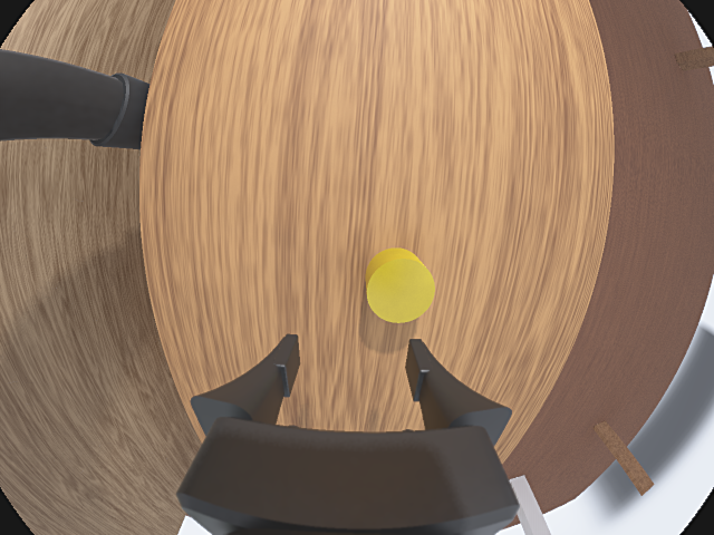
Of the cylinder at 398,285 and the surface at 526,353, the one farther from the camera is the surface at 526,353.
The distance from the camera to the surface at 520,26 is 15.0 cm.
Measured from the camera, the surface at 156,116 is 18.0 cm away.
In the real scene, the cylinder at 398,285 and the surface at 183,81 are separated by 28.5 cm, point to point.
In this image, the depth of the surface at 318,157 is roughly 20.0 cm.
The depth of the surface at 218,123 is 18.8 cm.
